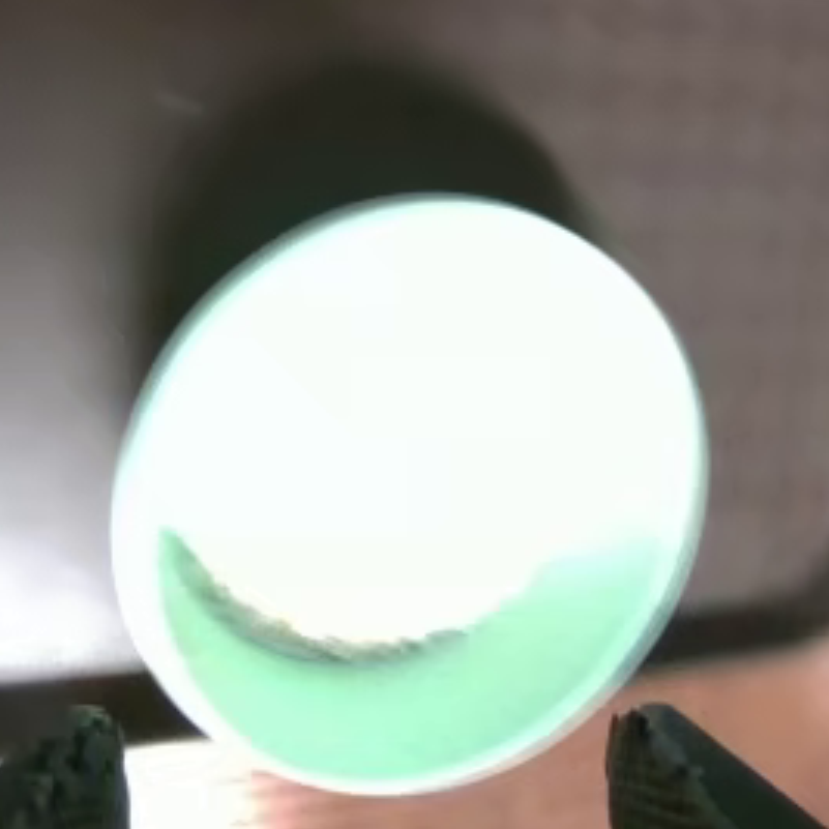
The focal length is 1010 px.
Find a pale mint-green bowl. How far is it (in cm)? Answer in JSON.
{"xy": [423, 287], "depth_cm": 22.8}
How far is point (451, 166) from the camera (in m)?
0.23
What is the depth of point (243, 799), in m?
0.25
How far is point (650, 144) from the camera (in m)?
0.25
